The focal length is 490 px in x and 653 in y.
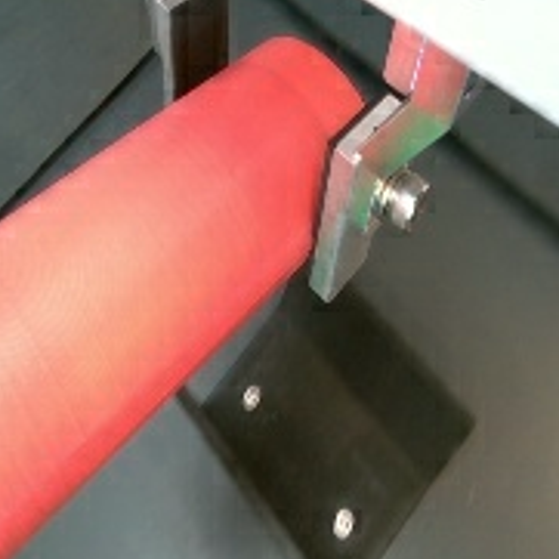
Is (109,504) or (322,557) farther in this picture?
(109,504)

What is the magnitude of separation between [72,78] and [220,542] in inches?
11.45

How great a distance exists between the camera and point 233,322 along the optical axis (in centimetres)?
12.9

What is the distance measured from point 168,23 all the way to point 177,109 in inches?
0.90

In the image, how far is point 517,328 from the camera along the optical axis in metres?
0.309

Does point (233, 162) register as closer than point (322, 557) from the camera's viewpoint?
Yes

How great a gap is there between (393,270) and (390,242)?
1.6cm

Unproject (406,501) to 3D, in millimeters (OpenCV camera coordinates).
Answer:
(70, 93, 277)

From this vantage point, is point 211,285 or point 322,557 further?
point 322,557

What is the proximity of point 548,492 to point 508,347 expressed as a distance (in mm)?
64

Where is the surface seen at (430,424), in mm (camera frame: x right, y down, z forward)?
(81, 59, 271)

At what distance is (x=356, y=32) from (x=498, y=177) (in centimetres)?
13.1

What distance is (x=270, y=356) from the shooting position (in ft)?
1.019

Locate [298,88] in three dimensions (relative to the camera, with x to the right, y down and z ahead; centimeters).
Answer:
(0.5, -4.2, 14.4)

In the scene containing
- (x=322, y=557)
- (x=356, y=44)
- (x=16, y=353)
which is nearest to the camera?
(x=16, y=353)

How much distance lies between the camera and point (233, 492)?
0.292m

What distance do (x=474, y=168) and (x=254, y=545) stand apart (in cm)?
23.7

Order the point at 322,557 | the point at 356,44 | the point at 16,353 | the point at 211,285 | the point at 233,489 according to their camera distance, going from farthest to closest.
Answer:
the point at 356,44, the point at 233,489, the point at 322,557, the point at 211,285, the point at 16,353

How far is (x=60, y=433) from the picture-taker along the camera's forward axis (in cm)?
9.7

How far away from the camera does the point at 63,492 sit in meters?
0.102

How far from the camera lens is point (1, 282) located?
0.319ft

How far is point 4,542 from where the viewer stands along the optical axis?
3.67 inches

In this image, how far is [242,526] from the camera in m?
0.286
